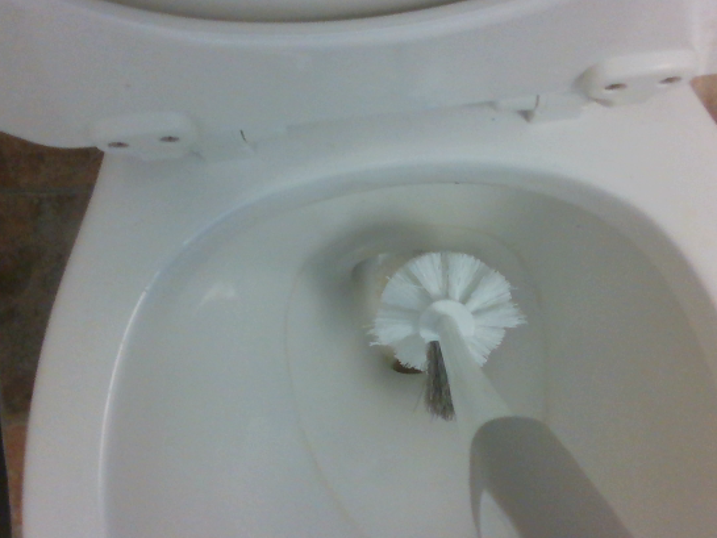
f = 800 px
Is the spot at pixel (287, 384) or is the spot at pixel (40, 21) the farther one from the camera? The spot at pixel (287, 384).
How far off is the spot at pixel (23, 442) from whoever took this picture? About 712 millimetres.
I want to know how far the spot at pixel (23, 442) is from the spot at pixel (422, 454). About 394 millimetres.
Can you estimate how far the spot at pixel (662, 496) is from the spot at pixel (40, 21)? About 353 millimetres.
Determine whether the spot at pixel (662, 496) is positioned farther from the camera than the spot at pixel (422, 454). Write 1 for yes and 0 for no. 0
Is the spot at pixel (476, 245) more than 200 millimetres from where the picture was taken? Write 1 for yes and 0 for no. 1
